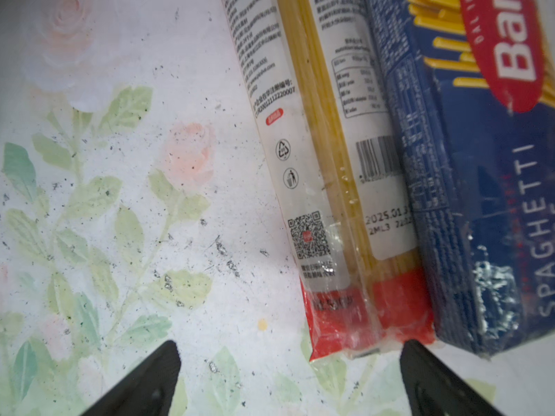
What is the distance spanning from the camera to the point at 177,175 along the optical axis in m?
0.182

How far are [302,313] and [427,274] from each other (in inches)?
3.27

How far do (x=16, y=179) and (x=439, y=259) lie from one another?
327 mm

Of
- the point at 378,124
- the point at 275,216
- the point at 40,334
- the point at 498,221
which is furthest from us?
the point at 40,334

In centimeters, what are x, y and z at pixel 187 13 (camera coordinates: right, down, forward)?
(-6.4, -13.1, 18.0)

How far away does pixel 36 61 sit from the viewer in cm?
21.2

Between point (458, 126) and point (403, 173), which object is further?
point (403, 173)

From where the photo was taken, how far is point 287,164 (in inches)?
5.16

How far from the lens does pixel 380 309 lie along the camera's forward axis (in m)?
0.115

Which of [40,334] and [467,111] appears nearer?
[467,111]

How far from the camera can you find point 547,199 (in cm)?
9.0

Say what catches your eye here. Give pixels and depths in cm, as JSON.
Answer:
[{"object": "dark-blue pack", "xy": [497, 201], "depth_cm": 9.3}, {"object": "red pack", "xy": [342, 180], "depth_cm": 12.0}]

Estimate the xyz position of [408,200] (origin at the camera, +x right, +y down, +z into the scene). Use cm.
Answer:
(7.0, -0.3, 12.1)

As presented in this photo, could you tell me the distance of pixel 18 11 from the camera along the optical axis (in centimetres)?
21.6

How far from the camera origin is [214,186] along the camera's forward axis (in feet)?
0.573

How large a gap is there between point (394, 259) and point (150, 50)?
21.8 cm

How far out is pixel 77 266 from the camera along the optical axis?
204 mm

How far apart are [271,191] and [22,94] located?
0.763 ft
